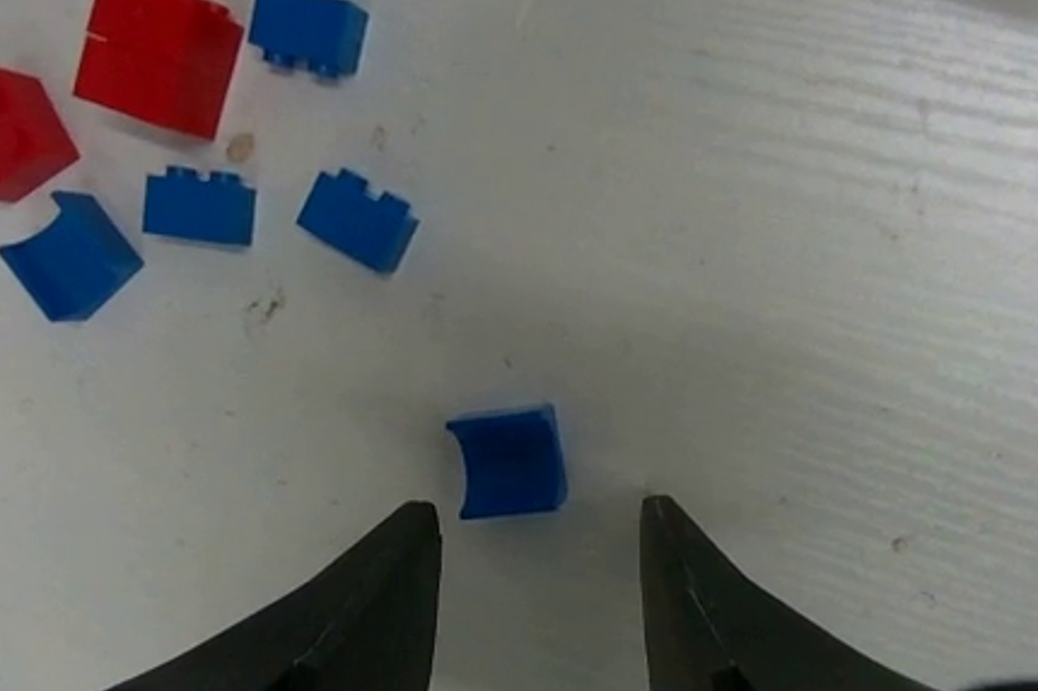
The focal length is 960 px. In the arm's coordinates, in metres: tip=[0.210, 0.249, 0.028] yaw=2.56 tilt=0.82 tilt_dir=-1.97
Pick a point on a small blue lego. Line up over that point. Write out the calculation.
Small blue lego: pixel (76, 262)
Going straight down, the gripper lands at: (541, 517)
Offset right in the picture: about -0.079 m
Offset up in the picture: about 0.042 m
Picture right, in the arm's axes = (cos(yaw), sin(yaw)) = (cos(2.56), sin(2.56)) = (-0.836, 0.549)
Picture up, in the arm's axes = (-sin(yaw), cos(yaw)) = (-0.549, -0.836)
Move = offset right * picture right + offset up * picture up = -0.079 * (-0.836, 0.549) + 0.042 * (-0.549, -0.836) = (0.043, -0.078) m
Target = tip + move = (0.210, 0.249) + (0.043, -0.078) = (0.253, 0.171) m
Distance to move = sqrt(0.043^2 + (-0.078)^2) = 0.089 m
Lined up to begin with (within 0.02 m)? 0.089 >= 0.02, so no
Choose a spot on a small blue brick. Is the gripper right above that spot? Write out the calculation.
Small blue brick: pixel (211, 208)
Going straight down, the gripper lands at: (541, 517)
Offset right in the picture: about -0.053 m
Offset up in the picture: about 0.050 m
Picture right, in the arm's axes = (cos(yaw), sin(yaw)) = (cos(2.56), sin(2.56)) = (-0.836, 0.549)
Picture up, in the arm's axes = (-sin(yaw), cos(yaw)) = (-0.549, -0.836)
Move = offset right * picture right + offset up * picture up = -0.053 * (-0.836, 0.549) + 0.050 * (-0.549, -0.836) = (0.017, -0.071) m
Target = tip + move = (0.210, 0.249) + (0.017, -0.071) = (0.227, 0.178) m
Distance to move = sqrt(0.017^2 + (-0.071)^2) = 0.073 m
Lined up (within 0.02 m)? 0.073 >= 0.02, so no
